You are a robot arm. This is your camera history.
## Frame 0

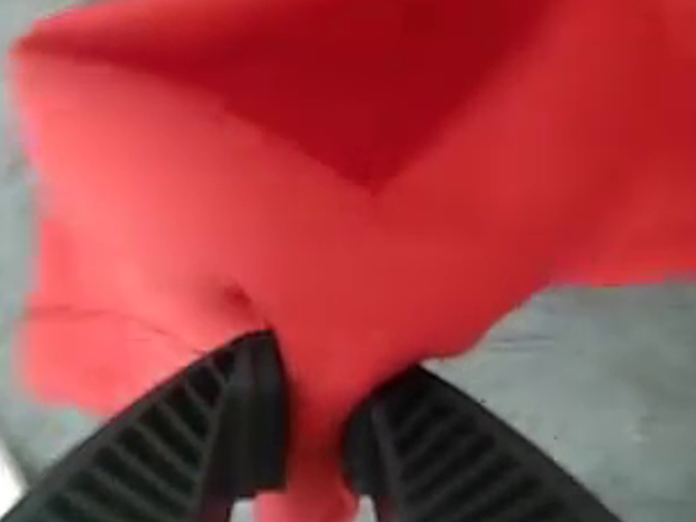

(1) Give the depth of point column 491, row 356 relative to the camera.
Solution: 26.6 cm.
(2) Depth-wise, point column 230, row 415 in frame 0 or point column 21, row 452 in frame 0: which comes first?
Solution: Point column 230, row 415 in frame 0.
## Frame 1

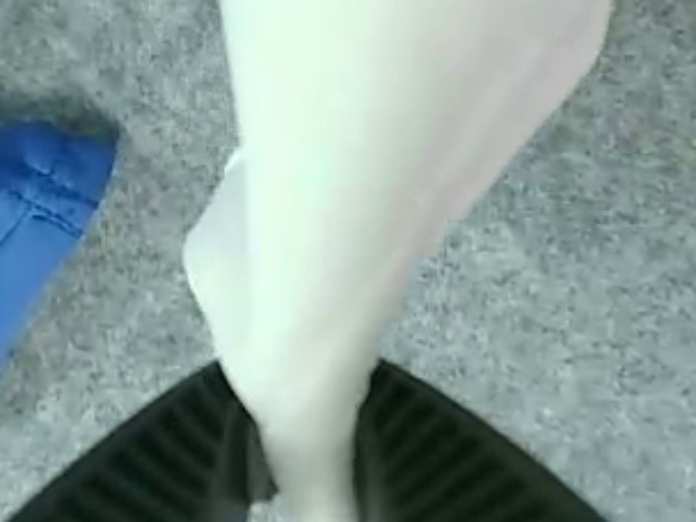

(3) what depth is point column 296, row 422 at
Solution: 12.4 cm.
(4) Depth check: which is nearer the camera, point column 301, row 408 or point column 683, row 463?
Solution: Point column 301, row 408.
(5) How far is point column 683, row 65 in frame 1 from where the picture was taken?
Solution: 19.5 cm.
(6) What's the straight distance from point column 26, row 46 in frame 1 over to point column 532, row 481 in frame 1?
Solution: 14.9 cm.
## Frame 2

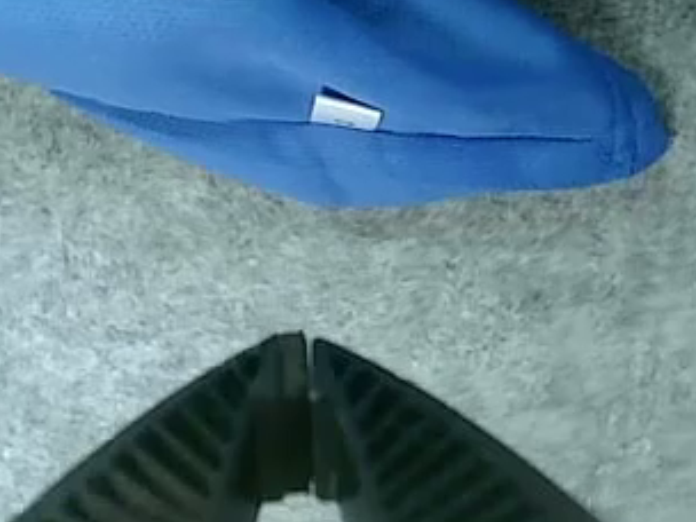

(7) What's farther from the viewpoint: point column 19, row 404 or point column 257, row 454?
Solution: Point column 19, row 404.
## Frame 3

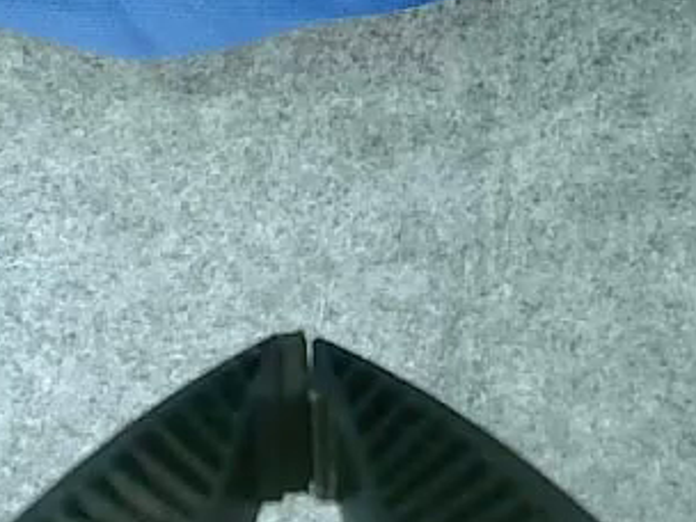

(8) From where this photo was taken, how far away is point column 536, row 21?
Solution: 21.7 cm.
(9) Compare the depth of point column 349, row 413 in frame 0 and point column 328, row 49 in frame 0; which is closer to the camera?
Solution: Point column 349, row 413 in frame 0.
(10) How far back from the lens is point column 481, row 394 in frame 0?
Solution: 26.8 cm.
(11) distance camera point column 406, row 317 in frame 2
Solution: 25.3 cm.
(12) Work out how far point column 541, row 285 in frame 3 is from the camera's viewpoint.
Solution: 23.4 cm.
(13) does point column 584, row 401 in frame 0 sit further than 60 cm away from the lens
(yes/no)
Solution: No.
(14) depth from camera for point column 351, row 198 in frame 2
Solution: 23.2 cm.
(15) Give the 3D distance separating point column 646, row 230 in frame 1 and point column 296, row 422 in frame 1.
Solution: 10.9 cm.
